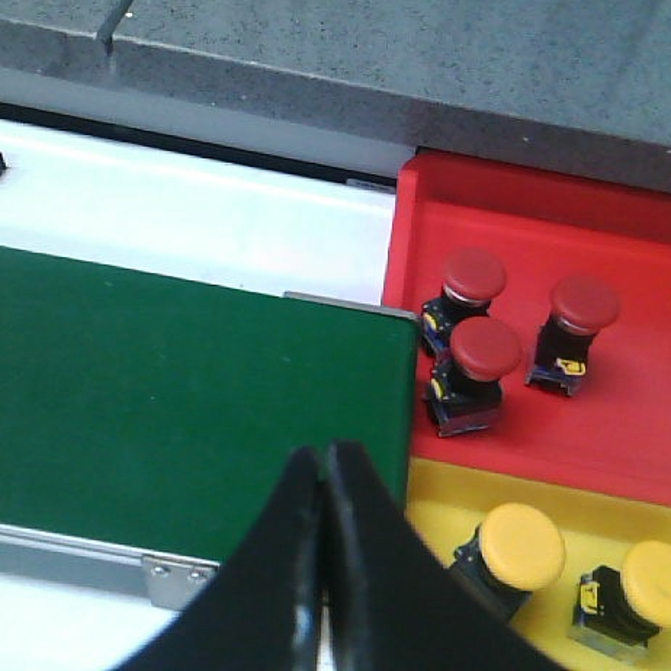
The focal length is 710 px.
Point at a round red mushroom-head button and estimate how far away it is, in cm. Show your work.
Position in the image: (485, 343)
Edge pixels: (471, 318), (500, 377)
Size in the image = √((500 − 471)² + (377 − 318)²) = 66 px
Physical size ≈ 3.5 cm
Depth = focal length × physical size / size in the image = 710 × 3.5 / 66 = 37.7 cm
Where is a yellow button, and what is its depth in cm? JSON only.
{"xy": [663, 583], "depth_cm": 31.1}
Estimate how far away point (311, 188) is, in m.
0.550
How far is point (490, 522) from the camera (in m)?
0.318
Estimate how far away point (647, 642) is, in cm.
34.1
